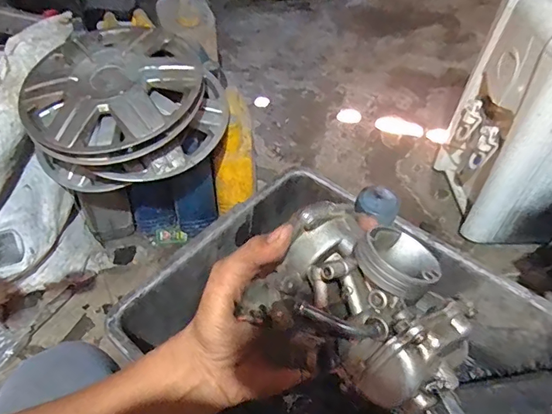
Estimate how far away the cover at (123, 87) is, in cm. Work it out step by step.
Edges: (18, 96), (203, 95)
True size ~ 35.4 cm
Size in pixels = sqrt((203 - 18)**2 + (96 - 95)**2) = 185 px
Focal length ~ 440 px
Distance = focal length * true size / size in pixels = 440 * 35.4 / 185 = 84.2 cm
